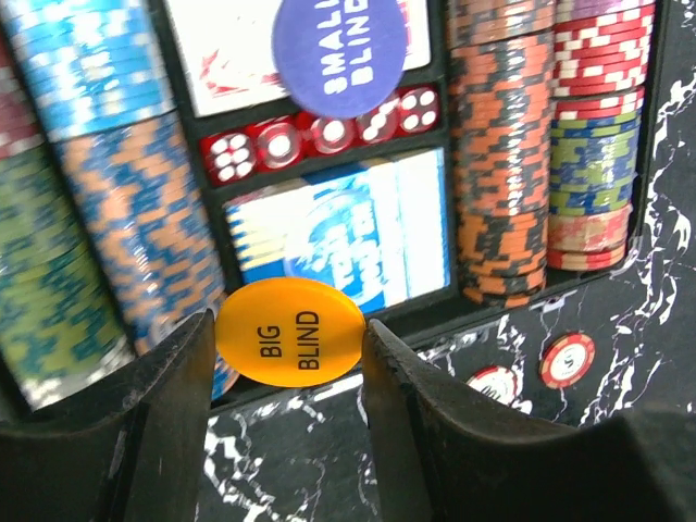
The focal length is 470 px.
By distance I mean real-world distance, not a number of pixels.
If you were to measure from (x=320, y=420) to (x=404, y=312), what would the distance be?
0.088 m

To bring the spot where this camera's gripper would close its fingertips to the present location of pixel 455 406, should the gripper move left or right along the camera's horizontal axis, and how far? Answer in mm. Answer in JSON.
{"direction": "right", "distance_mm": 37}

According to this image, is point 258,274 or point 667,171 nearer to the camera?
point 258,274

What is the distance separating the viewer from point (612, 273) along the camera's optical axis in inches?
9.79

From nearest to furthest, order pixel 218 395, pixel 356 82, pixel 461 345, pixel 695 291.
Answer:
pixel 356 82
pixel 218 395
pixel 461 345
pixel 695 291

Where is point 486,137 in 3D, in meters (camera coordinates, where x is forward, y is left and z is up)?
(0.187, -0.053, 0.047)

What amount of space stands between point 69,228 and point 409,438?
12.9 cm

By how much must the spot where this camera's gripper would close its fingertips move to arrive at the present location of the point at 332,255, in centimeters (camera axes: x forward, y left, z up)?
(4.6, -1.2, 2.2)

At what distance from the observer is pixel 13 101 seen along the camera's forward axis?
12.9 centimetres

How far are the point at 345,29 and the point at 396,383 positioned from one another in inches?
4.67

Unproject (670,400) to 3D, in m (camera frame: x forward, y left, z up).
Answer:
(0.381, -0.242, -0.106)

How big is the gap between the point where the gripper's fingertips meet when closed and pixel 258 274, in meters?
0.044

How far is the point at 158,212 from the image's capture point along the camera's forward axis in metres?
0.146

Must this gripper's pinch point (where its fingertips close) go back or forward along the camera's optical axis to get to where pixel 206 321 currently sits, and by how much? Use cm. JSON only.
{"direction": "back", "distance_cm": 1.8}

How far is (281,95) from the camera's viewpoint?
168 millimetres

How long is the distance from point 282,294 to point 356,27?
9.2 cm

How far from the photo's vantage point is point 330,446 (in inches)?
10.78

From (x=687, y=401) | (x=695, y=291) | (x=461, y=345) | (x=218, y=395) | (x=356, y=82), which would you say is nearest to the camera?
(x=356, y=82)

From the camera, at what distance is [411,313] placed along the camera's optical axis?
22.1 centimetres

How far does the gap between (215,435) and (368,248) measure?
0.433 ft

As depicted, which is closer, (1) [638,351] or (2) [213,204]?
(2) [213,204]

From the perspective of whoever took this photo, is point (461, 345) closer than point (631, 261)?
Yes

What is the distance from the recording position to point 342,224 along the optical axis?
19.1 centimetres

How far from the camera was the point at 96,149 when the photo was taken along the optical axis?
0.434ft

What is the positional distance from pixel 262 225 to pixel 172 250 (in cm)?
3.9

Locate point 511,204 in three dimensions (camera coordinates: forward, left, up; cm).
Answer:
(19.8, -6.5, 2.3)

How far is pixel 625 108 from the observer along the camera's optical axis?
0.651ft
